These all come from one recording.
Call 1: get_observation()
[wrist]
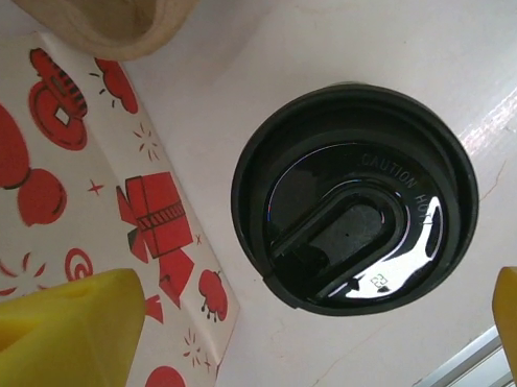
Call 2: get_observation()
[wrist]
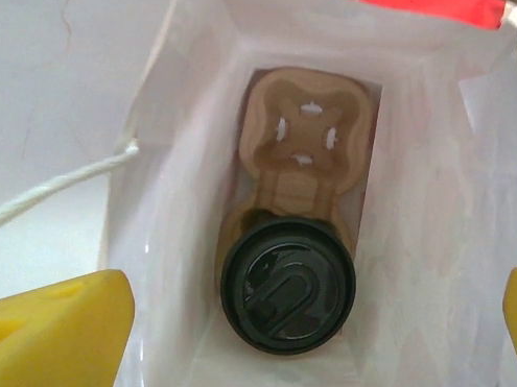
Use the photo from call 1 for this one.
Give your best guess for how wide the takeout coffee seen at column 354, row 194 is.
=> 0.085 metres
